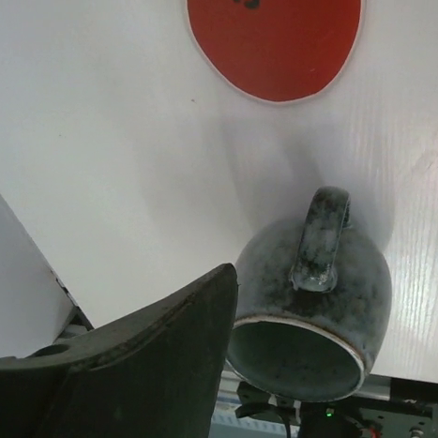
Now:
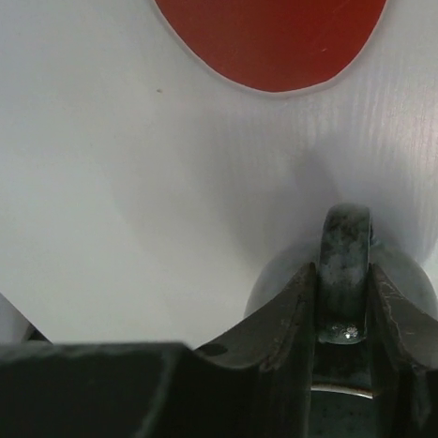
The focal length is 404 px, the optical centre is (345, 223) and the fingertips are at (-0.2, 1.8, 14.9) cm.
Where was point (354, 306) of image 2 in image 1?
[325, 257]
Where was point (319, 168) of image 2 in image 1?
[309, 161]
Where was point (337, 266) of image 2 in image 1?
[318, 227]
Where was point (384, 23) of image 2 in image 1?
[355, 51]
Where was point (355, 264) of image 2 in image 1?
[332, 227]
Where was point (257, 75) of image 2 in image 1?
[263, 88]
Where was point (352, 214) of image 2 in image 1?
[335, 193]
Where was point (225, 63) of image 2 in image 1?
[241, 79]
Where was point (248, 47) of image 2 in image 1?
[257, 68]
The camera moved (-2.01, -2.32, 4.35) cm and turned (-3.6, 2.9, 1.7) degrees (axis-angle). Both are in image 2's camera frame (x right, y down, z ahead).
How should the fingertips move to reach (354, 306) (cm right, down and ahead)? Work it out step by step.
Same point in image 1: (325, 257)
Lens distortion: small
With the camera's turn undone = (325, 257) rotated by (3.6, -2.9, -1.7) degrees = (305, 232)
Disparity in y = 232 - 306 = -74 px
Pixels from centre = 232 - 223 = 9 px
Depth = (focal length * move down - pixels from centre * move ahead) / disparity = (404 * (-2.32) - 9 * 4.35) / (-74) = (-937.28 - 39.15) / (-74) = -976.43 / (-74) = 13.2 cm
Right of the camera = (x - centre x) * depth / focal length = (354 - 345) * 13.2 / 404 = 0.3 cm
Down from the camera = (y - centre y) * depth / focal length = (306 - 223) * 13.2 / 404 = 2.7 cm
Offset = (right, down, depth) - fingertips = (0.3, 2.7, 13.2) - (-0.2, 1.8, 14.9) = (0.5, 0.9, -1.7) cm
Between the fingers? yes
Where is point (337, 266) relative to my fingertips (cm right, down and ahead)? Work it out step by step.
Same point in image 1: (318, 227)
Lens distortion: small
With the camera's turn undone = (318, 227) rotated by (3.6, -2.9, -1.7) degrees = (297, 203)
Disparity in y = 203 - 266 = -63 px
Pixels from centre = 203 - 223 = -20 px
Depth = (focal length * move down - pixels from centre * move ahead) / disparity = (404 * (-2.32) - (-20) * 4.35) / (-63) = (-937.28 - (-87)) / (-63) = -850.28 / (-63) = 13.5 cm
Right of the camera = (x - centre x) * depth / focal length = (337 - 345) * 13.5 / 404 = -0.3 cm
Down from the camera = (y - centre y) * depth / focal length = (266 - 223) * 13.5 / 404 = 1.4 cm
Offset = (right, down, depth) - fingertips = (-0.3, 1.4, 13.5) - (-0.2, 1.8, 14.9) = (-0.1, -0.4, -1.4) cm
Between the fingers? maybe
